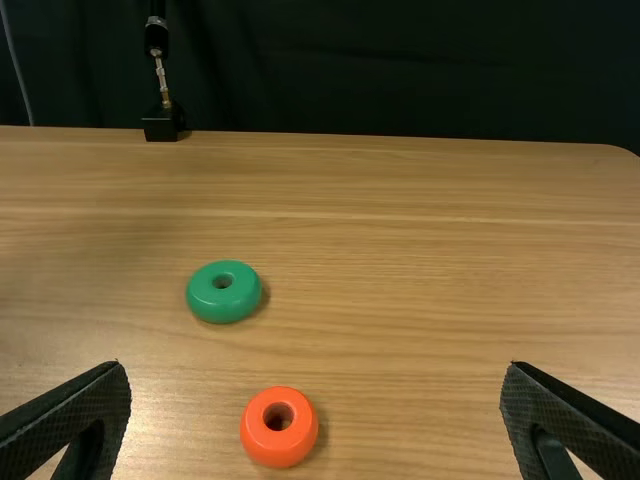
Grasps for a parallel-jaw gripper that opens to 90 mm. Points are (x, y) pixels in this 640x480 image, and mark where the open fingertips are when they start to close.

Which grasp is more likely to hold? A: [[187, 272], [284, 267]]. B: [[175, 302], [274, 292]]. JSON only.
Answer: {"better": "B", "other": "slips"}

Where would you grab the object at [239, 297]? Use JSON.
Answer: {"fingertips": [[174, 307], [274, 288]]}

